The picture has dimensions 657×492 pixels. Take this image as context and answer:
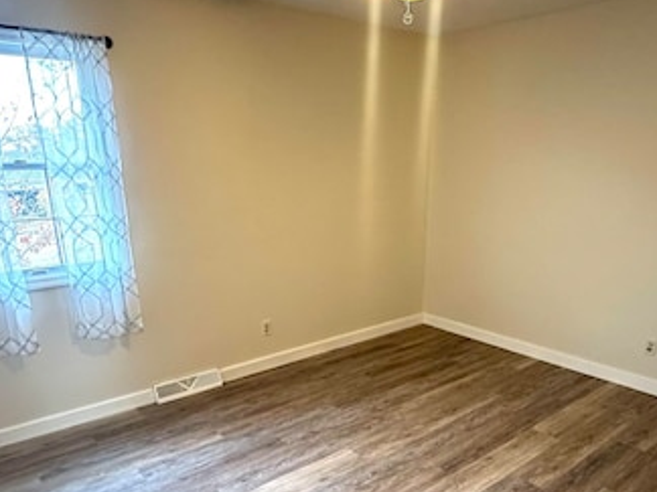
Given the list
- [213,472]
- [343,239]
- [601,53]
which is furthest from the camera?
[343,239]

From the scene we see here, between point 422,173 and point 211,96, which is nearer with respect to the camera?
point 211,96

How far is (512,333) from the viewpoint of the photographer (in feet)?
13.3

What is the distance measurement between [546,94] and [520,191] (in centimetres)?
66

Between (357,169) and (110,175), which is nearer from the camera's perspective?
(110,175)

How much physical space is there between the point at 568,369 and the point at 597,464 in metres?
1.27

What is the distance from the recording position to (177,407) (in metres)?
3.12

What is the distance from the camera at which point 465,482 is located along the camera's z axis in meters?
2.30

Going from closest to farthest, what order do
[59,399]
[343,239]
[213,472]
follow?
[213,472] → [59,399] → [343,239]

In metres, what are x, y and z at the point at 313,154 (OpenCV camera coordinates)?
(-0.10, -0.61, 3.83)

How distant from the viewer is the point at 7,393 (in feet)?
8.94

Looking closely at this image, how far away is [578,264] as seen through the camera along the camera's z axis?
360 centimetres

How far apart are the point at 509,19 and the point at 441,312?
7.57ft

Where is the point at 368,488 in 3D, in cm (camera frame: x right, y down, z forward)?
(19, 115, 227)

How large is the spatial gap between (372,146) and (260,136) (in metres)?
1.00

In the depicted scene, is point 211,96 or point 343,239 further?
point 343,239

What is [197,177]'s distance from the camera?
10.8ft

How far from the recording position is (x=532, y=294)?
3886 millimetres

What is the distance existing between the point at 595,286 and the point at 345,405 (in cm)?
192

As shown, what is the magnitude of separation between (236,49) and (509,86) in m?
1.94

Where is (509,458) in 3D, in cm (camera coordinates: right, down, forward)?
(94, 110, 249)

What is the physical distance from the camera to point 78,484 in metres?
2.35

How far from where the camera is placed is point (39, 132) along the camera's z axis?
8.89ft
